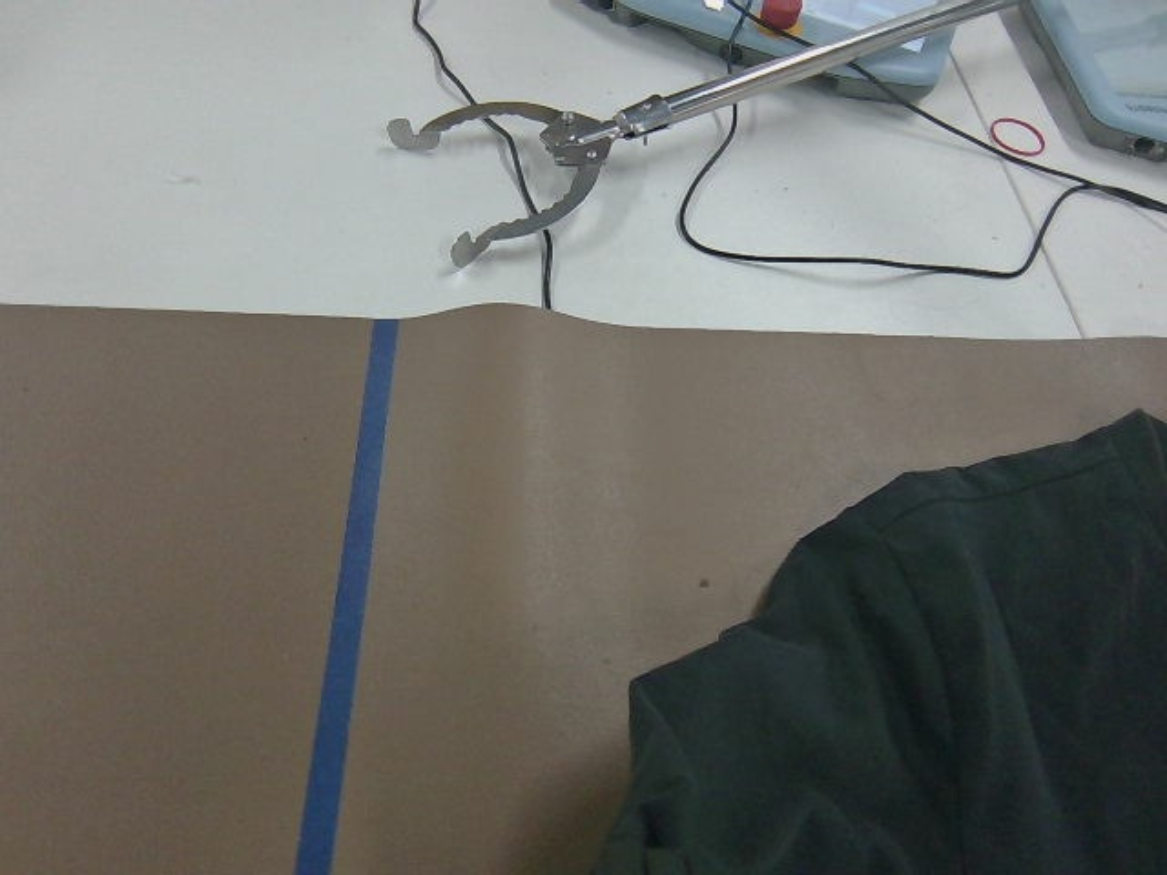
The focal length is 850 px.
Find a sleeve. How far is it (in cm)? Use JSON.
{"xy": [792, 746], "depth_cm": 26.1}
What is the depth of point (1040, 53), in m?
0.702
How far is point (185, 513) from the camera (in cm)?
29.4
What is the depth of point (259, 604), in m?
0.278
